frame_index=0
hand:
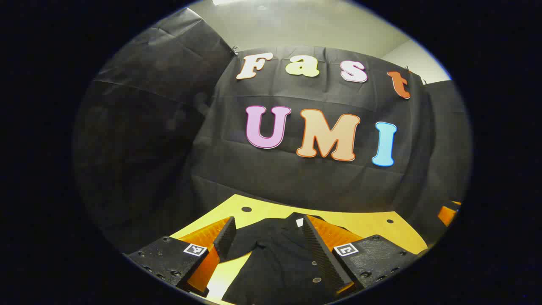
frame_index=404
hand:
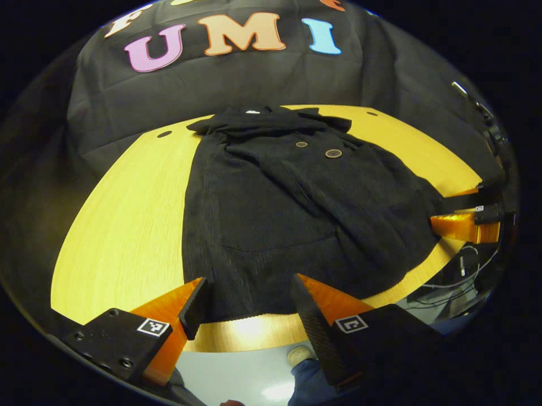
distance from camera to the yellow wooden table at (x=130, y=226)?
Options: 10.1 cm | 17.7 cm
17.7 cm
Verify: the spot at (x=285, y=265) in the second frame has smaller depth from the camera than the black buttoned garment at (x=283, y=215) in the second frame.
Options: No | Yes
Yes
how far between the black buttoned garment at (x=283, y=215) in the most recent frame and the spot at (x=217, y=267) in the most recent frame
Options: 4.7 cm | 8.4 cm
8.4 cm
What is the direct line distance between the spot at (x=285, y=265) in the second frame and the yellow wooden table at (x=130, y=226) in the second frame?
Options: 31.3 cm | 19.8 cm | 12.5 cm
19.8 cm
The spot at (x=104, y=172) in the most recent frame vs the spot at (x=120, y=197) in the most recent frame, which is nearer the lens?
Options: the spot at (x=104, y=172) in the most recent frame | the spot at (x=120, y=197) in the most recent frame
the spot at (x=120, y=197) in the most recent frame
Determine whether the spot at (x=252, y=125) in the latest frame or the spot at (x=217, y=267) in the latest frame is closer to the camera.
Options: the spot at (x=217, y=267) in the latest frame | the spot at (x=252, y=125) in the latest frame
the spot at (x=217, y=267) in the latest frame
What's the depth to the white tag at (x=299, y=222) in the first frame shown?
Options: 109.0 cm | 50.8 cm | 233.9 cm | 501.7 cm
50.8 cm
